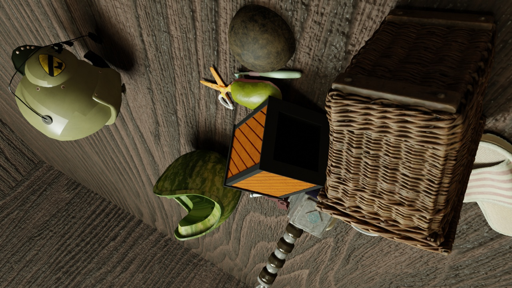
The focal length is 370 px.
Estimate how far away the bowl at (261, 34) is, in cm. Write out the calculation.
Edge pixels: (228, 39), (295, 39)
Actual size across the line of sight ≈ 11.4 cm
Size in the image = 295 - 228 = 67 px
Distance from the camera = focal length · actual size / size in the image = 370 · 11.4 / 67 = 63.0 cm
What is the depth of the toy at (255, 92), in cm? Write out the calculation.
Edge pixels: (230, 92), (282, 96)
Actual size across the line of sight ≈ 10.3 cm
Size in the image = √((282 - 230)² + (96 - 92)²) = 52 px
Distance from the camera = focal length · actual size / size in the image = 370 · 10.3 / 52 = 73.3 cm
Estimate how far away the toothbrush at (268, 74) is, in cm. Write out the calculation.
Edge pixels: (234, 74), (301, 74)
Actual size across the line of sight ≈ 12.8 cm
Size in the image = 301 - 234 = 67 px
Distance from the camera = focal length · actual size / size in the image = 370 · 12.8 / 67 = 70.7 cm
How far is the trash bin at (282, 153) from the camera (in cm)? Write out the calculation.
Edge pixels: (229, 147), (328, 147)
Actual size across the line of sight ≈ 19.8 cm
Size in the image = 328 - 229 = 99 px
Distance from the camera = focal length · actual size / size in the image = 370 · 19.8 / 99 = 74.0 cm
